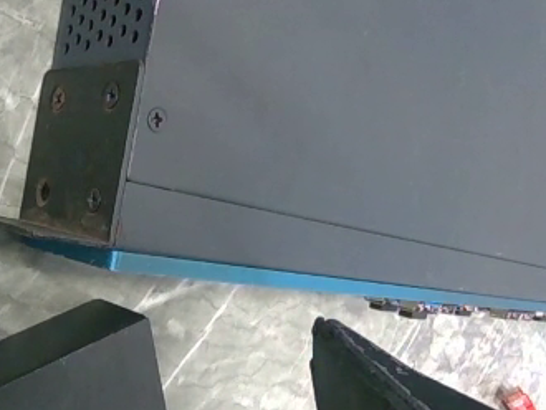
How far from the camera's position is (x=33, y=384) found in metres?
0.14

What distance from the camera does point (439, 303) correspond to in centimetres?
25.0

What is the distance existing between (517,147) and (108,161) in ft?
0.63

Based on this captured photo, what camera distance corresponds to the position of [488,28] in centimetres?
25.0

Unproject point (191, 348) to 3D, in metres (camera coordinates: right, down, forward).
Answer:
(-0.028, 0.049, 0.216)

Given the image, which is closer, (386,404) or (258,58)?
(386,404)

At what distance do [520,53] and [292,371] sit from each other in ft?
0.50

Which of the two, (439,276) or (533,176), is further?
(533,176)

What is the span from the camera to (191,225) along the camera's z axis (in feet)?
0.51

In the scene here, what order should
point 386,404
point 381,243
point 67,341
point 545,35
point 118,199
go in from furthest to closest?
point 545,35
point 381,243
point 67,341
point 118,199
point 386,404

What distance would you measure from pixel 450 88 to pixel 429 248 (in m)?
0.06

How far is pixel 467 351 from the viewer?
1.209 feet

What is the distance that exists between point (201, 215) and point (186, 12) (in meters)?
0.05

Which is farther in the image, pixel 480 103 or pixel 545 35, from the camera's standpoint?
pixel 545 35

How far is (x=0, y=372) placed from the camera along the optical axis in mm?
146

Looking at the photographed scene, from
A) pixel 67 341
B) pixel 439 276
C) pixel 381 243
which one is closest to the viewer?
pixel 67 341

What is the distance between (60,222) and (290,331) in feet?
0.41

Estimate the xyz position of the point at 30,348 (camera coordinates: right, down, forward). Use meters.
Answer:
(-0.062, 0.037, 0.157)

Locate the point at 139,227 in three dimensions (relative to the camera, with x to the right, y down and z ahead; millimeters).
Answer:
(-30, 5, 143)

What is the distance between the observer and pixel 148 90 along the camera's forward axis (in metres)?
0.14

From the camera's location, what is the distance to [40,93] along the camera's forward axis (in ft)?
0.55

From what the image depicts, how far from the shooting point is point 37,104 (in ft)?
0.55

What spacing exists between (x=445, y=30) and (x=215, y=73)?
10.4cm
